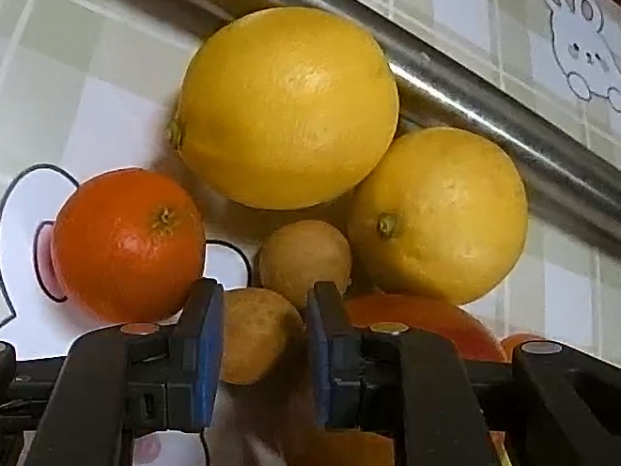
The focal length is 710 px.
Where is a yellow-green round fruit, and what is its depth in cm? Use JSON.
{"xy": [287, 108], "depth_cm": 17.4}
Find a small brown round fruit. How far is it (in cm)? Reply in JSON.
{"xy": [302, 252], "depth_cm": 19.0}
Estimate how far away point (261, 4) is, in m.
0.21
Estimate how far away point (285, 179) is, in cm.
18.1
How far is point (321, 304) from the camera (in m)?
0.14
